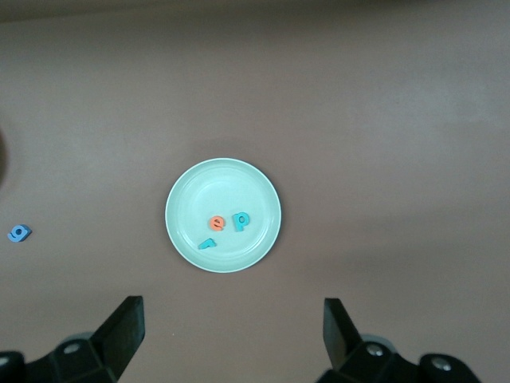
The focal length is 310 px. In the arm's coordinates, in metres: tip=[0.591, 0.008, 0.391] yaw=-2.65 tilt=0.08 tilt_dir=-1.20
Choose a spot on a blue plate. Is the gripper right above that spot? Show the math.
Blue plate: at (227, 191)
Where the gripper would land: (246, 219)
Error right in the picture ≈ -0.033 m
Error up in the picture ≈ 0.051 m
Picture right, in the arm's axes = (cos(yaw), sin(yaw)) = (cos(-2.65), sin(-2.65)) = (-0.882, -0.472)
Picture up, in the arm's axes = (-sin(yaw), cos(yaw)) = (0.472, -0.882)
Move = error right × picture right + error up × picture up = -0.033 × (-0.882, -0.472) + 0.051 × (0.472, -0.882) = (0.053, -0.029) m
Target = tip + move = (0.591, 0.008) + (0.053, -0.029) = (0.644, -0.021) m
Length of the move = √(0.053² + (-0.029)²) = 0.060 m
Lined up (within 0.02 m)? 0.060 ≥ 0.02, so no
